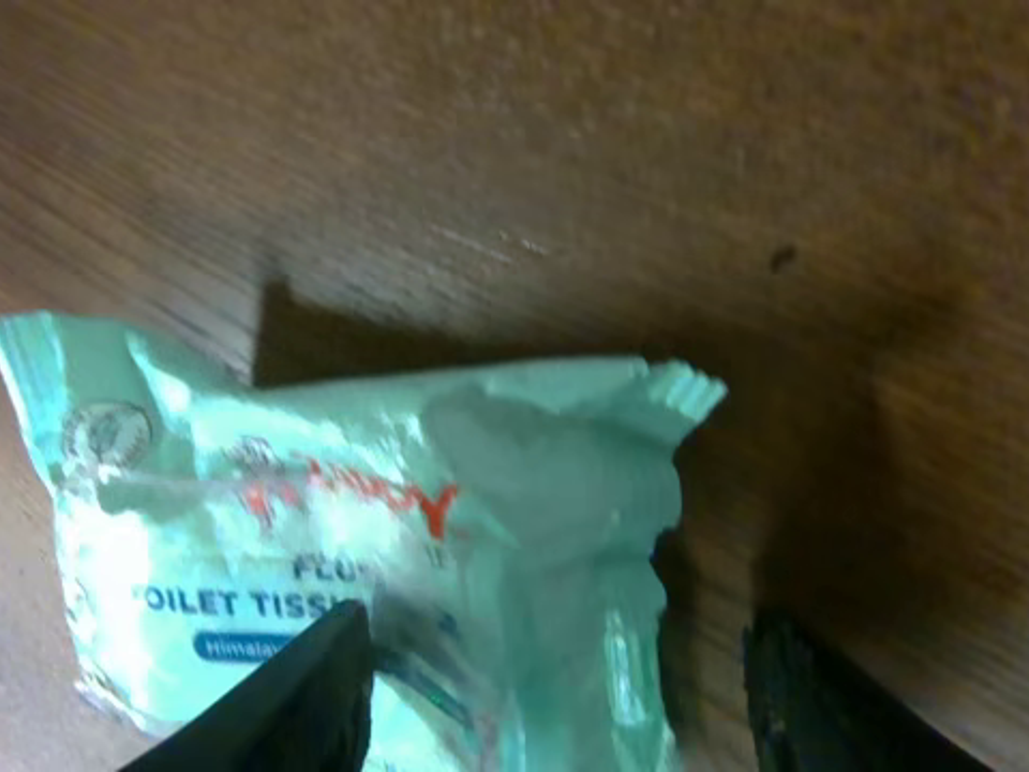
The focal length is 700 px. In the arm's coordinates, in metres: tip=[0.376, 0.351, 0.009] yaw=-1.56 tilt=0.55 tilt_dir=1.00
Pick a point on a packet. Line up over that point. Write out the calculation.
Packet: pixel (453, 496)
Spot straight below the gripper: (551, 639)
Offset right in the image: about -0.008 m
Offset up in the image: about 0.021 m
Image right, in the arm's axes = (cos(yaw), sin(yaw)) = (cos(-1.56), sin(-1.56)) = (0.011, -1.000)
Image up, in the arm's axes = (-sin(yaw), cos(yaw)) = (1.000, 0.011)
Move = offset right * image right + offset up * image up = -0.008 * (0.011, -1.000) + 0.021 * (1.000, 0.011) = (0.021, 0.008) m
Goal = tip + move = (0.376, 0.351) + (0.021, 0.008) = (0.397, 0.359) m
Distance to move = sqrt(0.021^2 + 0.008^2) = 0.022 m
Lined up to begin with (within 0.02 m)? 0.022 >= 0.02, so no
